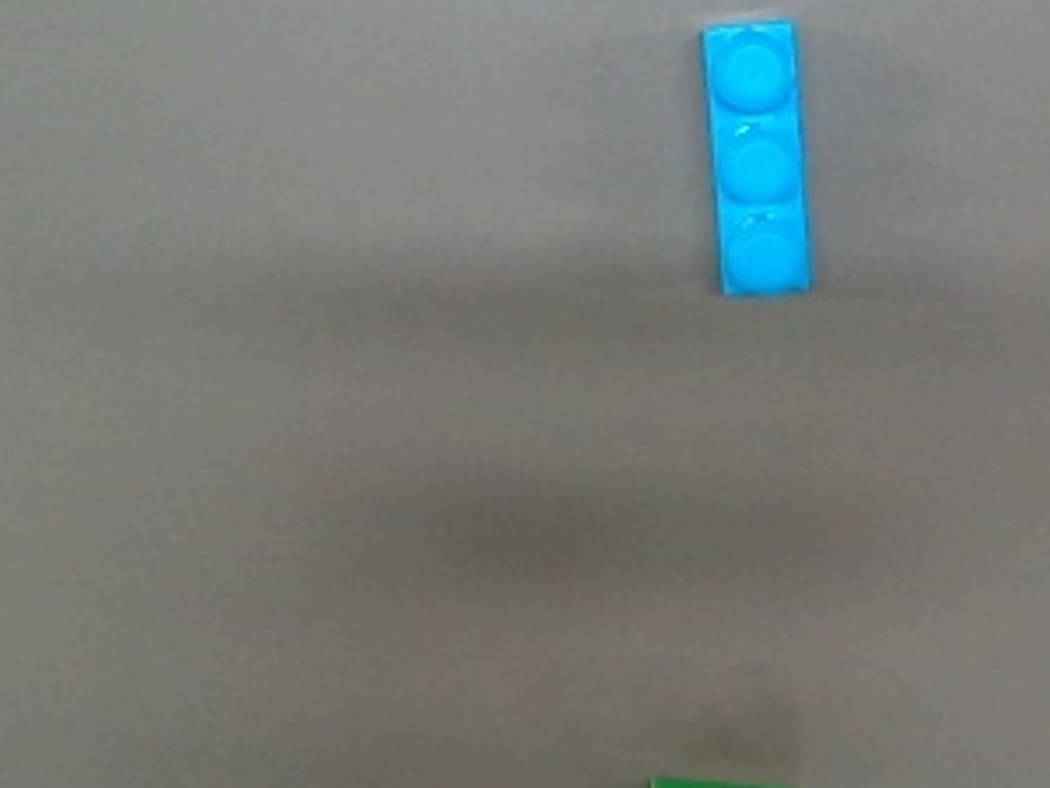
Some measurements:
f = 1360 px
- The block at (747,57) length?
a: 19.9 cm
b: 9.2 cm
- b
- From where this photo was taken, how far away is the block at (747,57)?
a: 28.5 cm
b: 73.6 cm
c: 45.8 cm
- c
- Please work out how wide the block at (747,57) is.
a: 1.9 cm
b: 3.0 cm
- b
